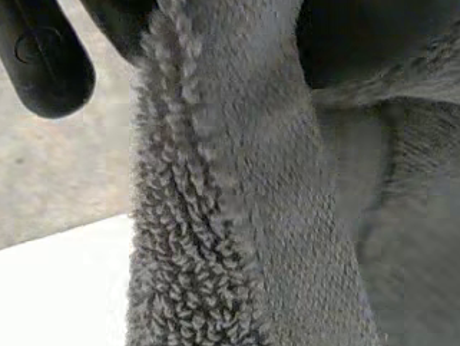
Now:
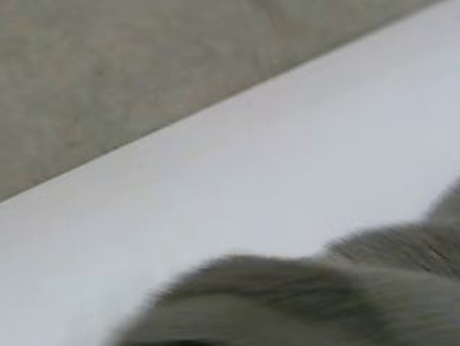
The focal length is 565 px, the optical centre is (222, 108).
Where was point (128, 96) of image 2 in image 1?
[46, 189]
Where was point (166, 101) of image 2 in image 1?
[87, 199]
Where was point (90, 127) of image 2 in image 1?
[0, 215]
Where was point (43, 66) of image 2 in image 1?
out of view
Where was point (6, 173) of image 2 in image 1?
out of view
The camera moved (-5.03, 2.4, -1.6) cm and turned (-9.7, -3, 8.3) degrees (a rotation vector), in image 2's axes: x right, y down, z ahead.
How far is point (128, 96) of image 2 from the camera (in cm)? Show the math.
Match in image 1: (46, 189)
Lens distortion: small
With the camera's turn undone = (46, 189) rotated by (9.7, 3, -8.3) degrees = (86, 114)
Parallax in x = 86 - 128 = -42 px
Pixels from centre = 86 - 222 = -136 px
Depth = (focal length * move right - pixels from centre * move ahead) / parallax = (565 * (-5.03) - (-136) * (-1.6)) / (-42) = (-2841.95 - 217.6) / (-42) = -3059.55 / (-42) = 72.8 cm
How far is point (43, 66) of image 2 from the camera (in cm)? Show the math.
Match in image 1: out of view, so can't triangulate
Estimated depth ~ 68.6 cm
